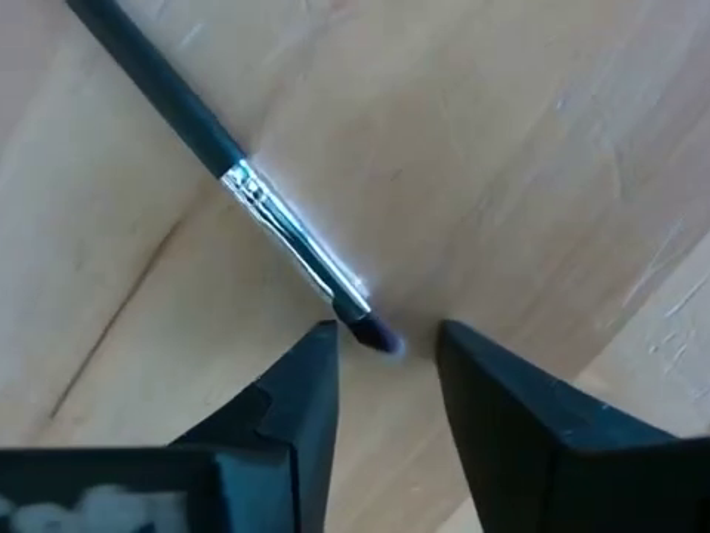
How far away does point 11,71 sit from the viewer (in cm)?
10.4

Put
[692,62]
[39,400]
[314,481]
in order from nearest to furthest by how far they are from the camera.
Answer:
[314,481], [692,62], [39,400]

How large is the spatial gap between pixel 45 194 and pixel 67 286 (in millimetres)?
22

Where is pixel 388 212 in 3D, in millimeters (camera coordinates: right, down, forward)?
(7, -12, 107)

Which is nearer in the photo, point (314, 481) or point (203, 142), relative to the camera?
point (314, 481)

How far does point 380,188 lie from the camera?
0.346 ft

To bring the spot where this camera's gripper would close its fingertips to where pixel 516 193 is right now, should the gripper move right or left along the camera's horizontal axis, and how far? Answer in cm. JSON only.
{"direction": "right", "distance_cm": 2.5}

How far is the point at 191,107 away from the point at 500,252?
74mm

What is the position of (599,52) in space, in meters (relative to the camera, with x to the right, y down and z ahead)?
(0.050, -0.043, 0.097)

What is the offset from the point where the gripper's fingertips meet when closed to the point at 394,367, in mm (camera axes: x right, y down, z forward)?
(-1, 6, 5)

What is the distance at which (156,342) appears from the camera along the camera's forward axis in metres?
0.116

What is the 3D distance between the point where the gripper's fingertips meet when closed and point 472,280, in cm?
2.2

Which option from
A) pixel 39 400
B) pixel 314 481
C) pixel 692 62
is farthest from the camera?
pixel 39 400

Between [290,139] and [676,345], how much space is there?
0.099 metres

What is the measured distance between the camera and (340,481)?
0.122 m

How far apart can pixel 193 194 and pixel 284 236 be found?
0.023 metres

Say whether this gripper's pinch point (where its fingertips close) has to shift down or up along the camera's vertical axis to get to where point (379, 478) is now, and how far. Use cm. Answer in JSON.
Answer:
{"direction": "down", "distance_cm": 3.5}

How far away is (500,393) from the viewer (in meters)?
0.074

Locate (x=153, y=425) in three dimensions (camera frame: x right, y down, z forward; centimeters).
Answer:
(-5.1, 4.0, 12.1)

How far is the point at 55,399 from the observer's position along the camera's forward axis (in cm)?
12.1

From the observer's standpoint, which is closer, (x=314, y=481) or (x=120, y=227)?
(x=314, y=481)

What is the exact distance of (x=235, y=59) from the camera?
0.331 ft

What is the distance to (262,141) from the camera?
104 millimetres

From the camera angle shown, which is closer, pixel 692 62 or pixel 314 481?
pixel 314 481

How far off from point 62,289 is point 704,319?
0.149 metres

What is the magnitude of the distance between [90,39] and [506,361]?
0.106 meters

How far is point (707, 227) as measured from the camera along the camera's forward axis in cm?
10.4
